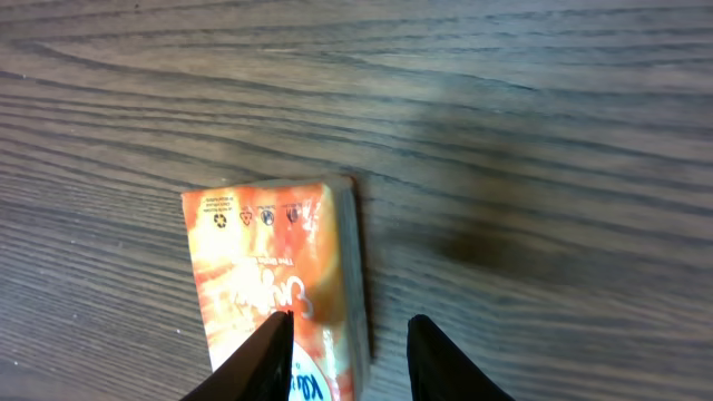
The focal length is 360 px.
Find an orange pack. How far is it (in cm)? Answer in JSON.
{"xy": [273, 238], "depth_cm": 10.5}
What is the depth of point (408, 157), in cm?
11.8
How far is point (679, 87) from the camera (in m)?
0.10
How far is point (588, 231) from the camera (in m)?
0.11
